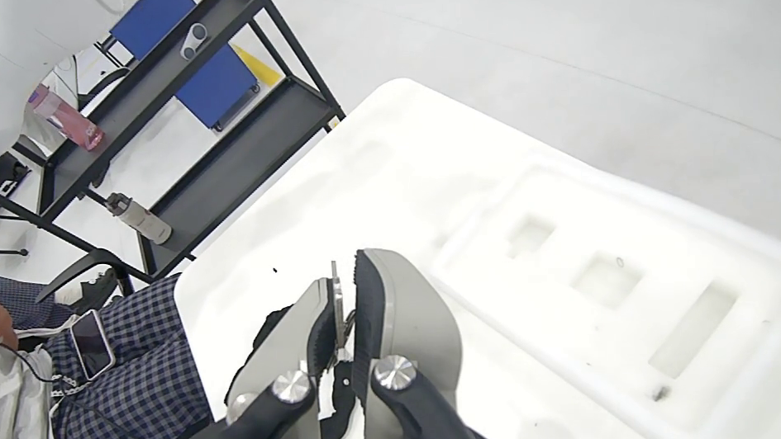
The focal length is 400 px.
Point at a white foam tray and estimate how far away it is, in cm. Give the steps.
Pixel: (654, 302)
Endpoints: (501, 188), (763, 369)
Span in the image = √((763 - 501)² + (369 - 188)²) = 318 px
Physical span ≈ 31.0 cm
Distance from the camera = focal length × physical span / span in the image = 400 × 31.0 / 318 = 39.0 cm
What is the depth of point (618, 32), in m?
1.253
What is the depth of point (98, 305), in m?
1.476
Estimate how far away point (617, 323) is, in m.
0.363
